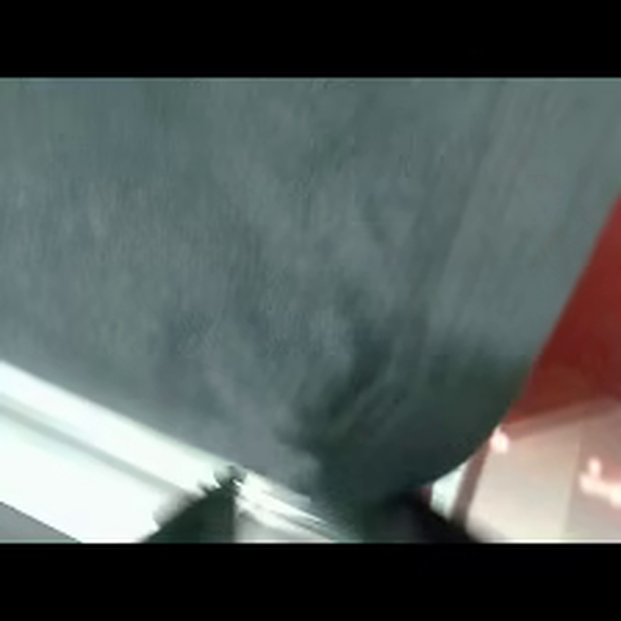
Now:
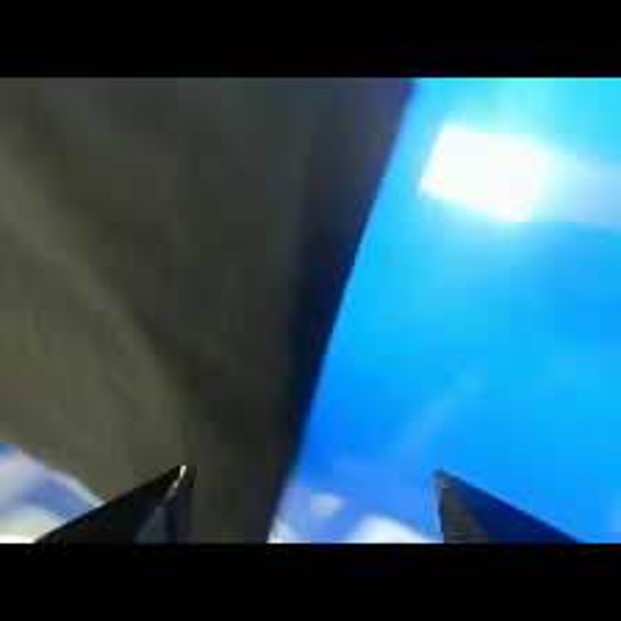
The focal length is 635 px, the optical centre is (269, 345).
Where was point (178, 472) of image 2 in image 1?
on the gripper
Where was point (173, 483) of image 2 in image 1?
on the gripper
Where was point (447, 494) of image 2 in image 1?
on the gripper
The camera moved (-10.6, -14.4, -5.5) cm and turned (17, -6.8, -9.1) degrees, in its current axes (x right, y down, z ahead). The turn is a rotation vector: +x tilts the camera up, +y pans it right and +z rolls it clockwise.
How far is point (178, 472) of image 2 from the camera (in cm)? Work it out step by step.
Same point in image 1: it moves with the camera, so can't triangulate
Depth by eye ≈ 18.4 cm
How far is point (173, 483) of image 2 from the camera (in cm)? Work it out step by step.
Same point in image 1: it moves with the camera, so can't triangulate
Depth by eye ≈ 17.5 cm
